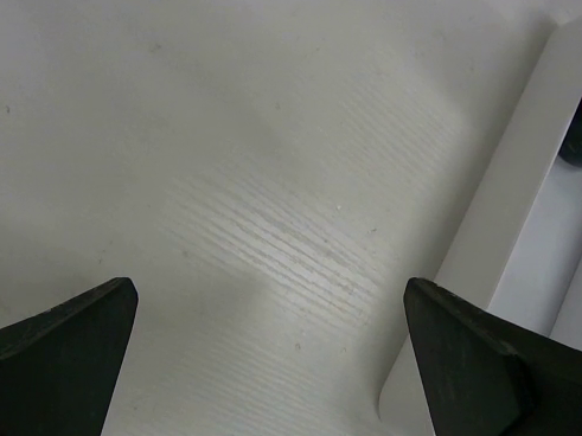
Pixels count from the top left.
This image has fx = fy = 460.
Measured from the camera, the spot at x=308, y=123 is 22.1 cm away.
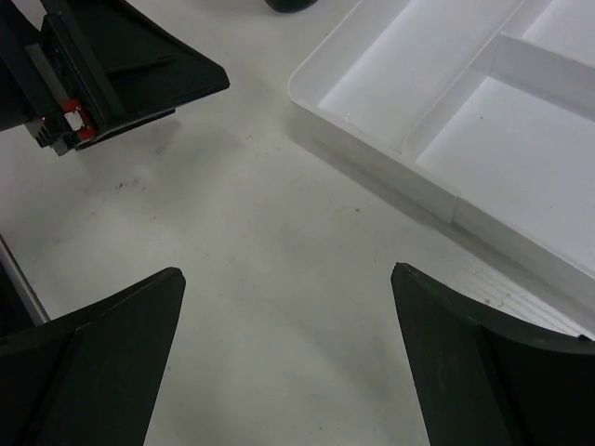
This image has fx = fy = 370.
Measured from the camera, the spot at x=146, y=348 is 11.3 cm away.
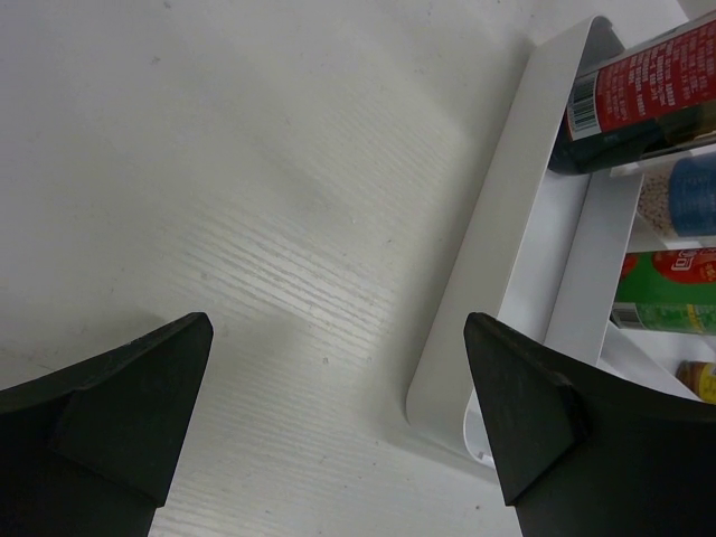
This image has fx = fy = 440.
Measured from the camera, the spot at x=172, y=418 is 12.1 cm away.
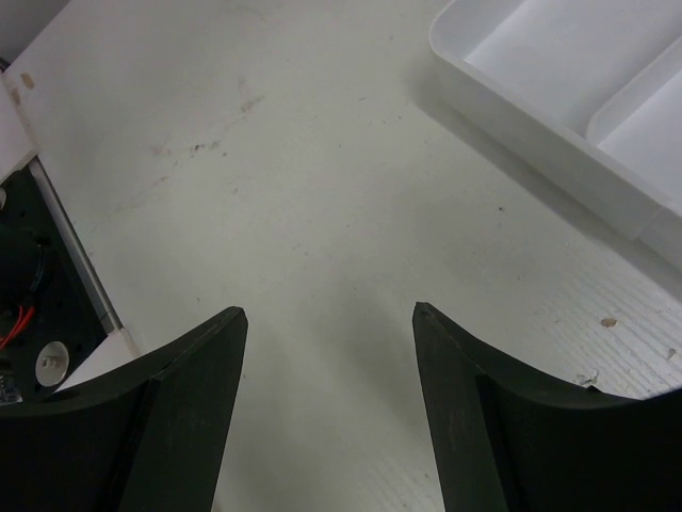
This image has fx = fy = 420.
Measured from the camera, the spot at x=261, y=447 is 22.0 cm away.
